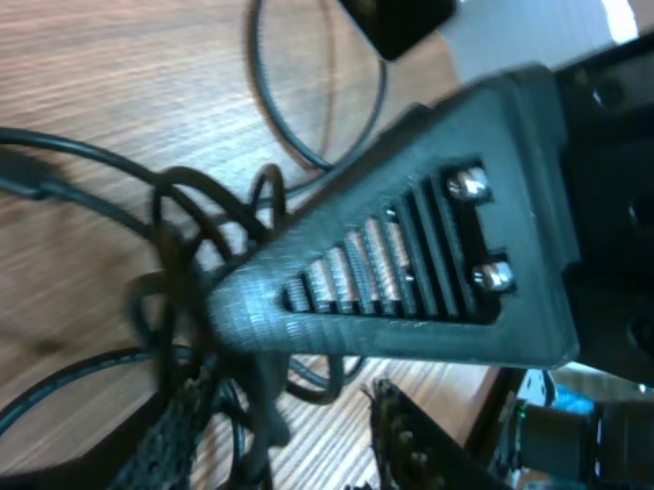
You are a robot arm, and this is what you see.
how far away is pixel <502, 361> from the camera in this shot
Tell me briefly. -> Roughly 102 mm from the viewpoint.
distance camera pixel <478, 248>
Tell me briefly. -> Approximately 100 mm.
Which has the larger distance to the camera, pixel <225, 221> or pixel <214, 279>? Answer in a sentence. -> Pixel <225, 221> lies farther out.
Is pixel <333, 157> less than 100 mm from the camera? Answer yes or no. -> No
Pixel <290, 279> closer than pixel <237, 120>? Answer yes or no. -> Yes
